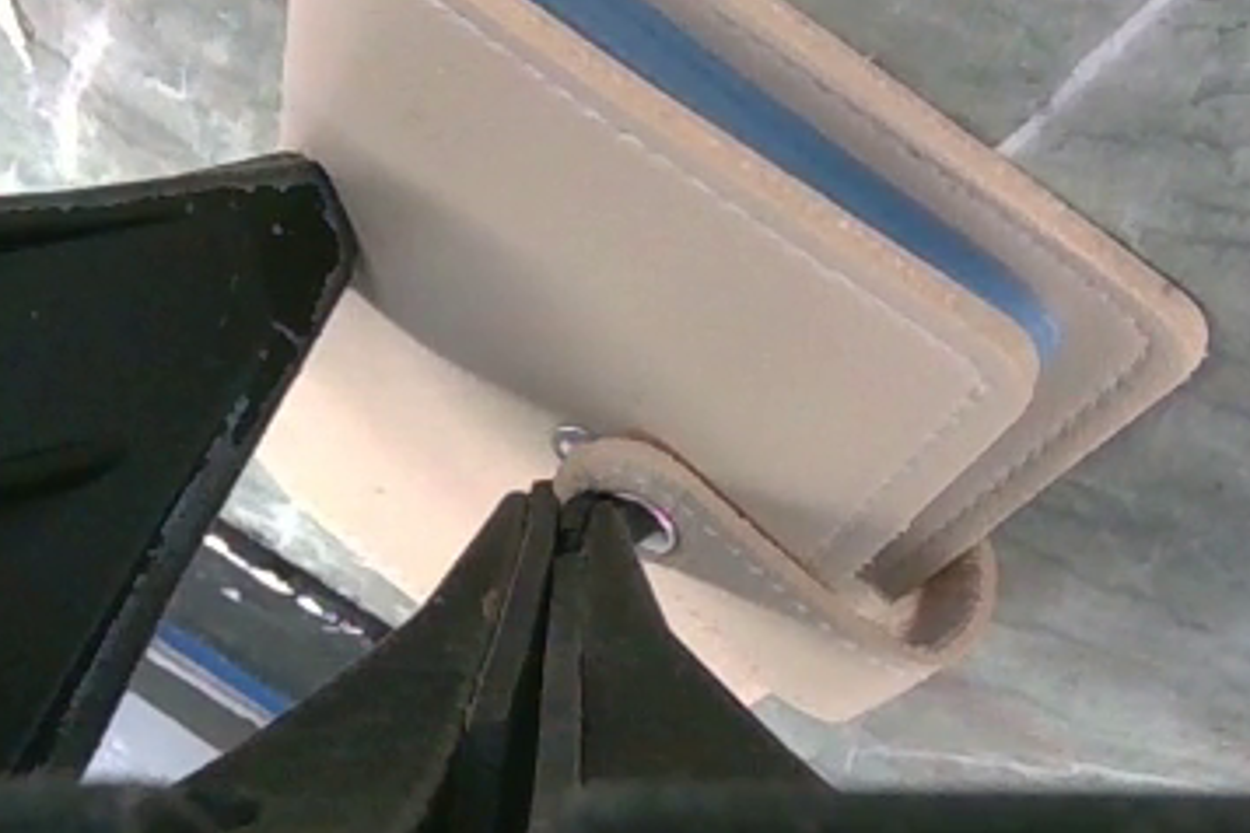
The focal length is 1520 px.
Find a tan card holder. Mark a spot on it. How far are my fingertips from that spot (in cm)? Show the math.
Where the fingertips would meet: at (560, 523), depth ≈ 14.9 cm
Tan card holder: at (730, 295), depth ≈ 13.2 cm
Ahead = object depth - fingertip depth = 13.2 - 14.9 = -1.7 cm
Right of the fingertips ≈ 1.5 cm
Down from the fingertips ≈ -2.2 cm
Total distance = √(ahead² + right² + down²) = √((-1.7)² + 1.5² + (-2.2)²) = 3.2 cm
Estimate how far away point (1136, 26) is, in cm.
10.5
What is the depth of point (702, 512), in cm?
14.9
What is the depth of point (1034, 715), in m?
0.172
